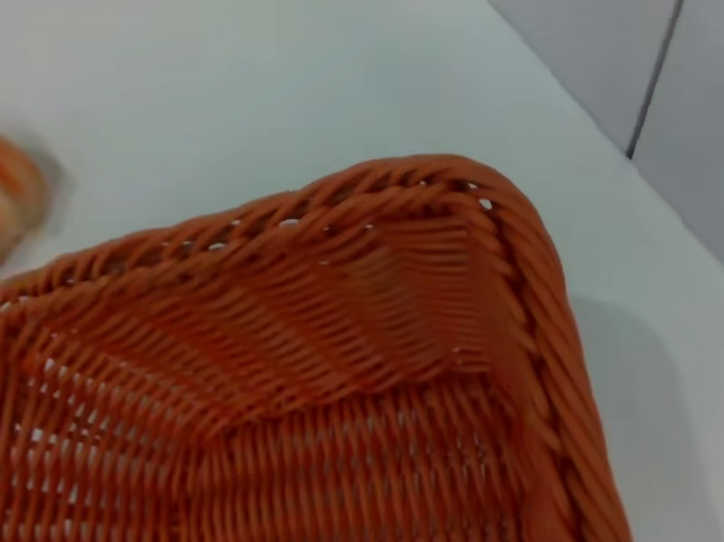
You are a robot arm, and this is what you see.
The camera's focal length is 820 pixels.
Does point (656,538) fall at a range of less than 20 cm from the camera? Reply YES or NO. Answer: NO
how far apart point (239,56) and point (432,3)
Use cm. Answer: 10 cm
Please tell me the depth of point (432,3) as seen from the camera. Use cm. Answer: 40 cm
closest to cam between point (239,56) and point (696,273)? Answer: Point (696,273)
